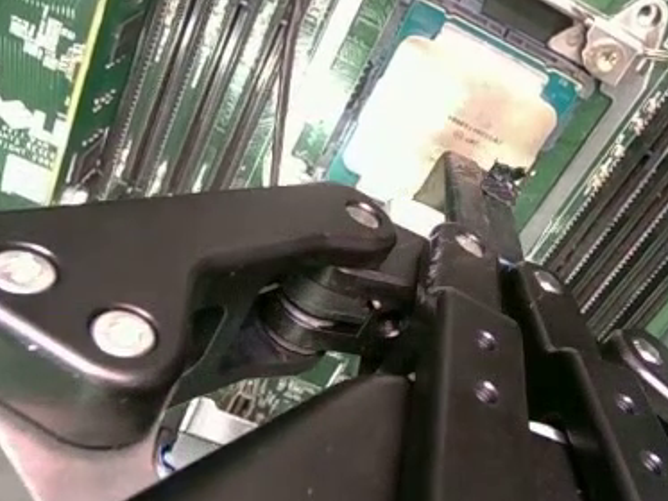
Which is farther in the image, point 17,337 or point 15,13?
point 15,13

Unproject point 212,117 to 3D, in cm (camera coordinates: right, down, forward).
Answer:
(-3.1, -3.4, 18.4)

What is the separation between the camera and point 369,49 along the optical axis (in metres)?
0.171

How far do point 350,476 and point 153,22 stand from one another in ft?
0.440

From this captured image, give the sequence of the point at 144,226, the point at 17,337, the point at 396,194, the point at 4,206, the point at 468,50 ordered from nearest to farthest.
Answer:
1. the point at 17,337
2. the point at 144,226
3. the point at 468,50
4. the point at 396,194
5. the point at 4,206

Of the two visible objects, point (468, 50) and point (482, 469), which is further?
point (468, 50)

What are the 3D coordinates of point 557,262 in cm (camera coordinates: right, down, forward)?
(6.3, 0.3, 19.5)

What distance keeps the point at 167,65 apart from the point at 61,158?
0.116 feet

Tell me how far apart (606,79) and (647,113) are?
1.8cm

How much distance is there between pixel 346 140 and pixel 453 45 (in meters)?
0.036

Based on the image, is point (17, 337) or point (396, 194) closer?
point (17, 337)

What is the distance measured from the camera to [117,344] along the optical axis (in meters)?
0.069

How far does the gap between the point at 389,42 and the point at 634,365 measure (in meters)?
0.094

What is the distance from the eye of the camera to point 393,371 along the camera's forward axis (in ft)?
0.329

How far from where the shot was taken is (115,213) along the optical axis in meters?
0.085

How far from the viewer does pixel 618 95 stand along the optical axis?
0.167m

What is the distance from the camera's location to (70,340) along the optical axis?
6.7 centimetres

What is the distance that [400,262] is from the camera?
11.5cm

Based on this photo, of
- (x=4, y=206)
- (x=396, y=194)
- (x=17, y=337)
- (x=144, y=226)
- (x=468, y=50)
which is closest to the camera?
(x=17, y=337)

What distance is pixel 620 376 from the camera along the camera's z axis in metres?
0.097

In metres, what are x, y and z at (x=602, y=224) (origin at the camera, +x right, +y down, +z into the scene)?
(0.073, -0.007, 0.187)

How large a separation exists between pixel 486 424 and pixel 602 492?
0.058ft

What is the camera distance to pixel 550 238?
7.52 inches
